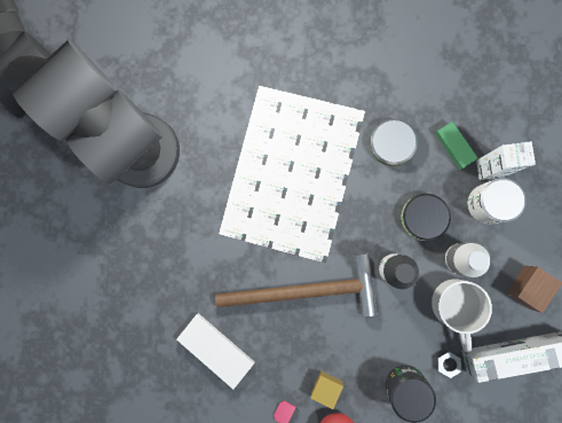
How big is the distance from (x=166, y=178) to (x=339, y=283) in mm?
384

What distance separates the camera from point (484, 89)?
1.21 metres

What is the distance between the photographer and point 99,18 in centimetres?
127.3

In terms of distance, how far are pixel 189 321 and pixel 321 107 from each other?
0.48 meters

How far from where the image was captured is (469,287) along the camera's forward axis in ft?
3.90

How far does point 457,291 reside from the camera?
1189 mm

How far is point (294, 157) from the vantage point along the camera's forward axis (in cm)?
122.8

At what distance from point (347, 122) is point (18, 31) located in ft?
2.09

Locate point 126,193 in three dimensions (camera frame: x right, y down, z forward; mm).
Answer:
(-303, -36, 1249)

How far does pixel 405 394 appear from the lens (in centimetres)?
108.3

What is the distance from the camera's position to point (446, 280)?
1195 millimetres

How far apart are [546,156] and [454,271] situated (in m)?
0.28

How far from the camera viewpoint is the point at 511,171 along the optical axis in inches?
42.95

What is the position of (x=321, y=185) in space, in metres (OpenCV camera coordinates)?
(0.076, -0.051, 1.221)

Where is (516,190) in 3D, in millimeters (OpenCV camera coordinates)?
(394, -35, 1086)

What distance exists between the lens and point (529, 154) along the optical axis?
39.90 inches
